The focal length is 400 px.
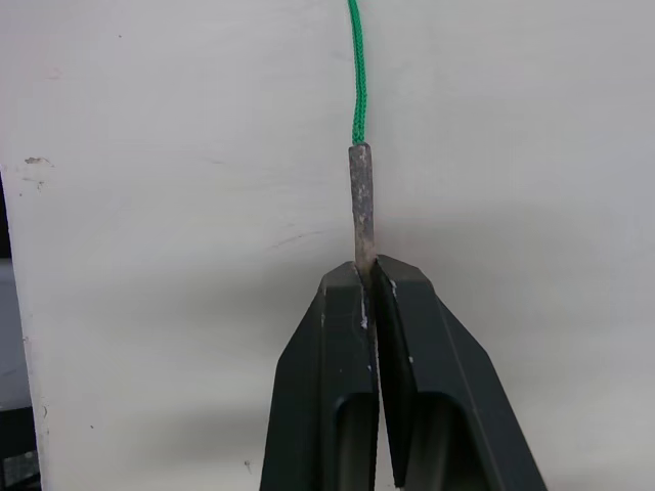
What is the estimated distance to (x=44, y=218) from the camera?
106 millimetres

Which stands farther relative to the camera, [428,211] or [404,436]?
[428,211]

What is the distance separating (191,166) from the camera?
10.6 cm

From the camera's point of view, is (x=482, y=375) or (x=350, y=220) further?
(x=350, y=220)

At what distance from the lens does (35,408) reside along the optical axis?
3.85 inches

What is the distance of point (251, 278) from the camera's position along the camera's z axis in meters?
0.102

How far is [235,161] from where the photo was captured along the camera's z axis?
106 mm

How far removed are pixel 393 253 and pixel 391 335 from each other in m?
0.032

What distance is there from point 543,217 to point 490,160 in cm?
2.0

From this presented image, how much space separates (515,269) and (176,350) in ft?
0.287

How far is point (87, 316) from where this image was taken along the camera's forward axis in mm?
103

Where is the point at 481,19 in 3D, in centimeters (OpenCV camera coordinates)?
(4.1, -6.0, 10.7)

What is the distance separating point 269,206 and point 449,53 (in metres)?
0.062

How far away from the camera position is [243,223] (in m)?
0.104

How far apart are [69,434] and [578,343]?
128 millimetres

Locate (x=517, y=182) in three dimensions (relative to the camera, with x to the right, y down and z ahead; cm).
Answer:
(4.8, -1.5, 10.1)

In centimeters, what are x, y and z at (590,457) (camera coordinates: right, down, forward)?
(6.1, 5.0, 9.2)

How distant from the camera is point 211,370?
10.0cm

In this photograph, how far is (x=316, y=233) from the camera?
0.102 meters

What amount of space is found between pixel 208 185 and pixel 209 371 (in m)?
0.048

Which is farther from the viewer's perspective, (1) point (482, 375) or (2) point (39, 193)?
(2) point (39, 193)
